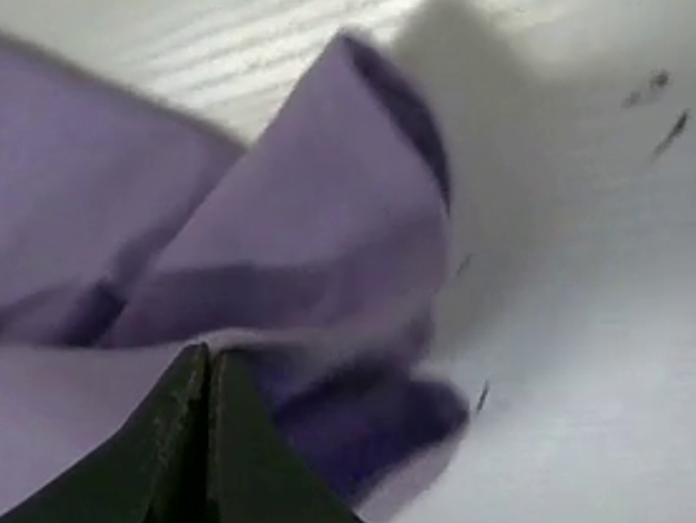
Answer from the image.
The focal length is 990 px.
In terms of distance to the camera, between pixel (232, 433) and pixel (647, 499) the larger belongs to pixel (647, 499).
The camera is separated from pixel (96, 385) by 263 millimeters.
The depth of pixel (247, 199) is 230 millimeters.
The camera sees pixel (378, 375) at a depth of 216 millimeters.
